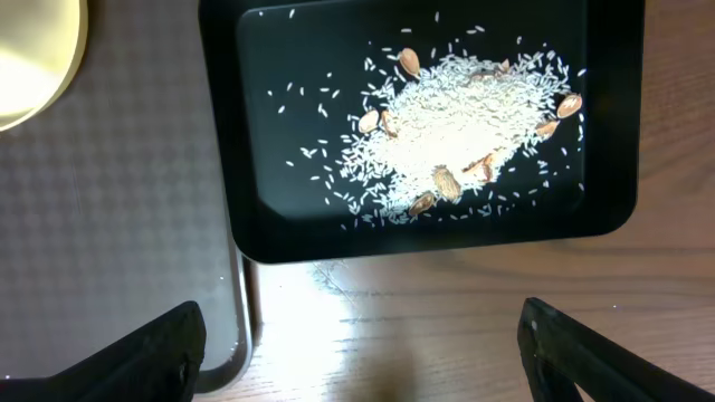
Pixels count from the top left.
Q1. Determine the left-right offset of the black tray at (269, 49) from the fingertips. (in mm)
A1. Left 62 millimeters.

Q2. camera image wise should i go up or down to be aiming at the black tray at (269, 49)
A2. Up.

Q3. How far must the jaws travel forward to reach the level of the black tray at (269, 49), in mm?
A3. About 208 millimeters.

